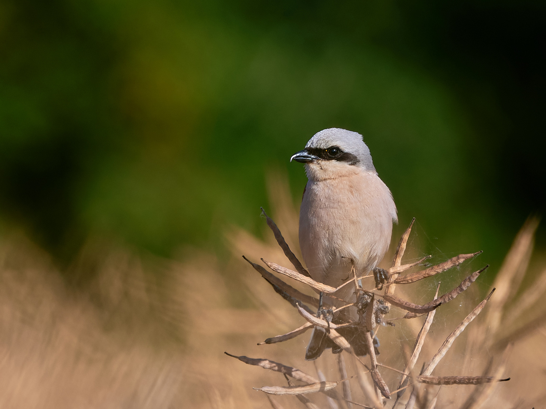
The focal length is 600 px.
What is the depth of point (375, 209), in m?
0.308
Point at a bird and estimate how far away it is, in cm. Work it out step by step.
Pixel: (342, 216)
Edge pixels: (337, 350), (344, 129)
Size in the image = sqrt((344 - 337)^2 + (350 - 129)^2) = 221 px
True size ≈ 11.5 cm
Distance from the camera = focal length * true size / size in the image = 600 * 11.5 / 221 = 31.2 cm
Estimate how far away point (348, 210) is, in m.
0.303
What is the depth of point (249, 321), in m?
0.296
